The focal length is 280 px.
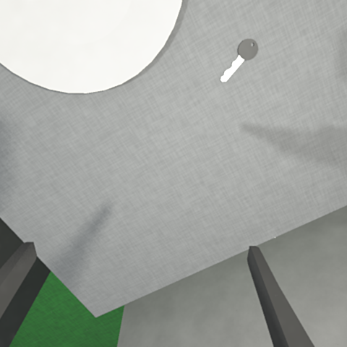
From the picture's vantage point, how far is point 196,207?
1.322 feet

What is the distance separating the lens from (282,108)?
1.144 ft

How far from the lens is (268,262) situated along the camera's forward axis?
49.9 cm

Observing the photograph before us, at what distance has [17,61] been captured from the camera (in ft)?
1.02

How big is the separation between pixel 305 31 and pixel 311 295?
359 millimetres

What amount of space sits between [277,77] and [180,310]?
0.43 metres

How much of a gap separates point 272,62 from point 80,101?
23.7 cm

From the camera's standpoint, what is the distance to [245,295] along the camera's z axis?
1.532 feet

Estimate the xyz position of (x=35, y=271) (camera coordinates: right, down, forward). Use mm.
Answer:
(-360, 255, 720)

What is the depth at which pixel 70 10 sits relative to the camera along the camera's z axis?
0.30 metres

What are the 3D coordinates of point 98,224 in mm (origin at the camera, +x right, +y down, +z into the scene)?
(-111, 77, 412)

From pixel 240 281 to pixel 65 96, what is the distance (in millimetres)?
415

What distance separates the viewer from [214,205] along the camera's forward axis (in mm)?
401

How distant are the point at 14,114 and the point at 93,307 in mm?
335

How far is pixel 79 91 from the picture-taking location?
322 mm

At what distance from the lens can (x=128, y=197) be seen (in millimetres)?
395

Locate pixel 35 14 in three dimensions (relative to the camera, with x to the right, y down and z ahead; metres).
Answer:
(-0.150, -0.173, 0.302)
